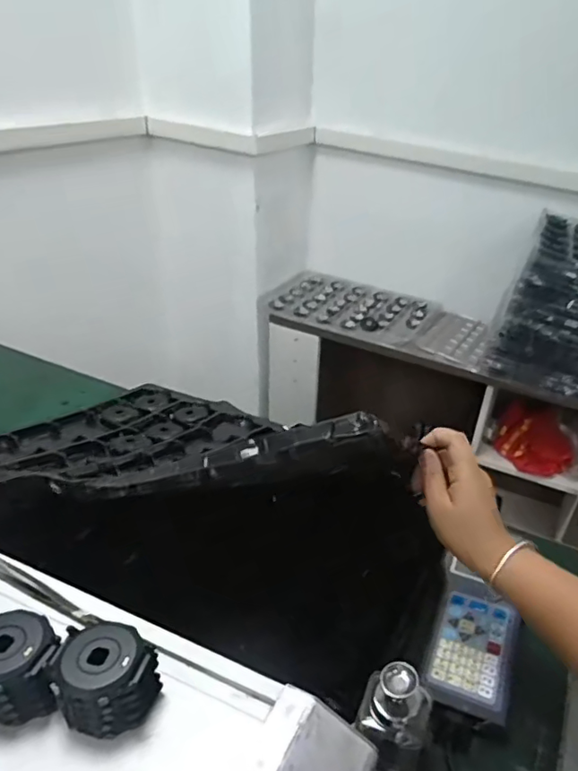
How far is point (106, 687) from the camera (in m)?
0.315
